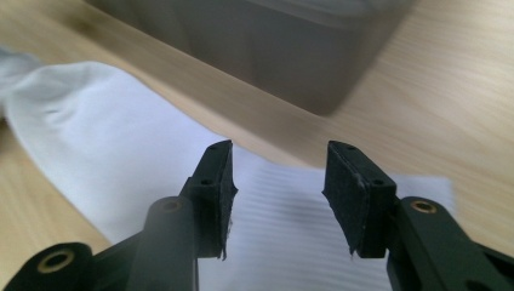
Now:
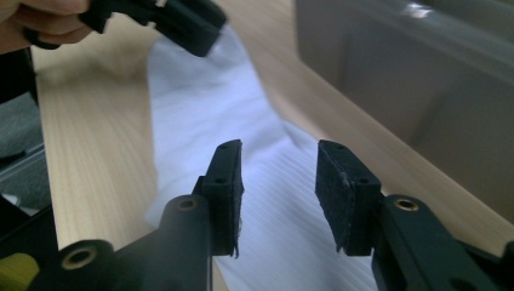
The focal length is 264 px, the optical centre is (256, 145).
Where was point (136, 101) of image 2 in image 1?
out of view
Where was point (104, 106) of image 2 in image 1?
out of view
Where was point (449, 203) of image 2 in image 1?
[164, 57]
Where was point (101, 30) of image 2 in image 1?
moved
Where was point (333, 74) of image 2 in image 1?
[94, 0]
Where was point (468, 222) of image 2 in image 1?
[173, 63]
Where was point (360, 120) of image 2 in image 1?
[119, 28]
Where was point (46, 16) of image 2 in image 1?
out of view
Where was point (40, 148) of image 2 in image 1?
out of view
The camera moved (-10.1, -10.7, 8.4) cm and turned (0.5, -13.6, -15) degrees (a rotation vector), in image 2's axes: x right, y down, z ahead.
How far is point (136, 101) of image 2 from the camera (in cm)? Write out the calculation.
Match in image 1: out of view, so can't triangulate
Estimated depth: about 21.6 cm
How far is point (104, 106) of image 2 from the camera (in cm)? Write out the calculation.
Match in image 1: out of view, so can't triangulate
Estimated depth: about 21.9 cm
